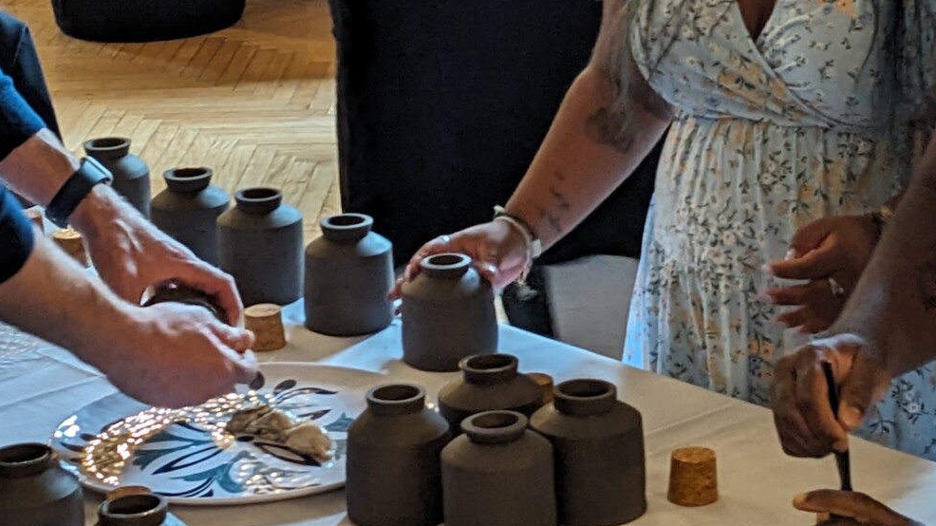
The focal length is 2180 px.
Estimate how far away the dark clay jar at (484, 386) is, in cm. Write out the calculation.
Edges: (437, 406), (540, 388)
Physical size ≈ 9.5 cm
Size in pixels = √((540 - 437)² + (406 - 388)²) = 105 px
Depth = focal length · physical size / size in pixels = 2180 · 9.5 / 105 = 197.2 cm
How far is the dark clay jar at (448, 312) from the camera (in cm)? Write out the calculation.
Edges: (447, 252), (447, 371)
Physical size ≈ 12.2 cm
Size in pixels = 371 - 252 = 119 px
Depth = focal length · physical size / size in pixels = 2180 · 12.2 / 119 = 223.5 cm
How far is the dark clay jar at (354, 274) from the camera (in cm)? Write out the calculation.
Edges: (348, 212), (348, 336)
Physical size ≈ 13.3 cm
Size in pixels = 336 - 212 = 124 px
Depth = focal length · physical size / size in pixels = 2180 · 13.3 / 124 = 233.8 cm
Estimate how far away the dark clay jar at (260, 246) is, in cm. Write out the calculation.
Edges: (260, 187), (260, 303)
Physical size ≈ 13.2 cm
Size in pixels = 303 - 187 = 116 px
Depth = focal length · physical size / size in pixels = 2180 · 13.2 / 116 = 248.1 cm
